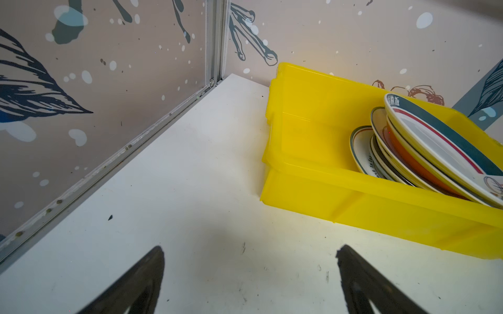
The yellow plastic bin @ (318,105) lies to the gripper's right.
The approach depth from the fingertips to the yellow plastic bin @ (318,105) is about 0.31 m.
